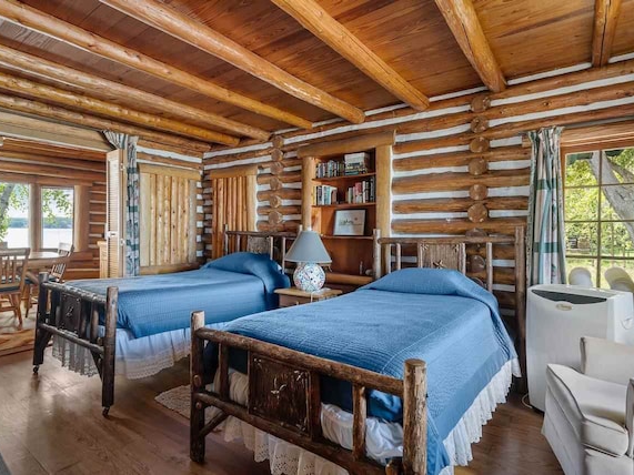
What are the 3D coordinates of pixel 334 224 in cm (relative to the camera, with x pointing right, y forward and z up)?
(21, 471, 15)

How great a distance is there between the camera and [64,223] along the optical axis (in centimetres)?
810

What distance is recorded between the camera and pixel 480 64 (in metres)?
2.90

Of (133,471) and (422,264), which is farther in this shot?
(422,264)

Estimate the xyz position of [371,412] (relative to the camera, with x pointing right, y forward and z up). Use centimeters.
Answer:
(22, 162, -73)

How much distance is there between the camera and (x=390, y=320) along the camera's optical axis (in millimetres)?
2327

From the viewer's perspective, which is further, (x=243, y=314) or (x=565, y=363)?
(x=243, y=314)

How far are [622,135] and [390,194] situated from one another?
1.96 meters

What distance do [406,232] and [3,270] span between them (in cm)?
515

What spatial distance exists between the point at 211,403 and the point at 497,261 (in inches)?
108

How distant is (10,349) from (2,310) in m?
1.25

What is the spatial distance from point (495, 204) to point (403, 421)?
8.85ft

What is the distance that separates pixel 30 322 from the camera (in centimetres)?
541

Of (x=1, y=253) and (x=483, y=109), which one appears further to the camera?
(x=1, y=253)

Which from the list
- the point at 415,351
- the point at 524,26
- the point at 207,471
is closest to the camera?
the point at 415,351

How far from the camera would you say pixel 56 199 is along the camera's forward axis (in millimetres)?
7952

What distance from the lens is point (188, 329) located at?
3.46 meters

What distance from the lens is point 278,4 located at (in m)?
2.09

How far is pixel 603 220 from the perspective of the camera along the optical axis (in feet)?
10.8

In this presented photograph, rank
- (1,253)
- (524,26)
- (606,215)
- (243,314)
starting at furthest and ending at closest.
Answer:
(1,253) → (243,314) → (606,215) → (524,26)

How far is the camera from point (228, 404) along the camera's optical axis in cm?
205

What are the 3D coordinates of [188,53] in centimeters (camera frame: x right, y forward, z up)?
(-97, 290, 139)

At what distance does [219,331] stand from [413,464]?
3.95 feet
